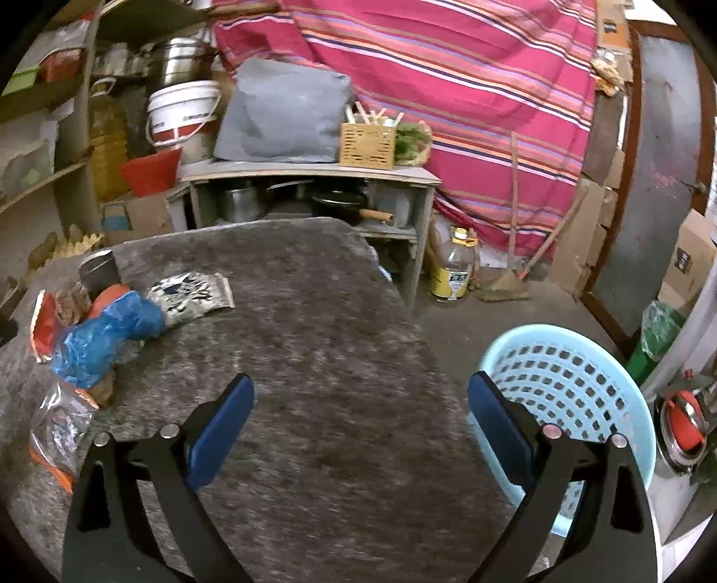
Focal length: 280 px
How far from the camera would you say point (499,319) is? ~1105 mm
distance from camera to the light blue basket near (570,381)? ~281 mm
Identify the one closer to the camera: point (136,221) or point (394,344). point (394,344)
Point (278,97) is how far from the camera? ~652 mm
